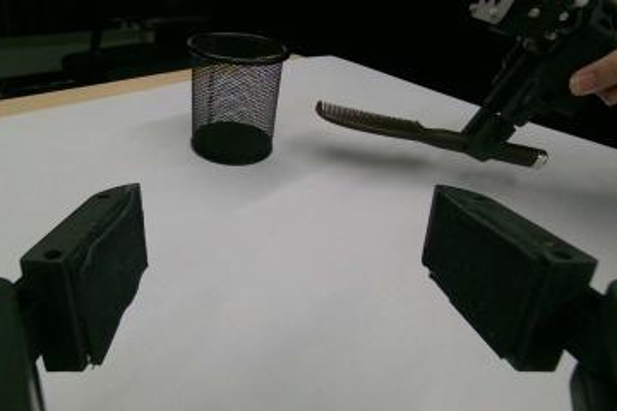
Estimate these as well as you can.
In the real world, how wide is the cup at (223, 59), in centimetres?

7.4

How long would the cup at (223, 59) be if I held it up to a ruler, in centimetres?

12.7

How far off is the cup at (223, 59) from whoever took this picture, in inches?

11.4

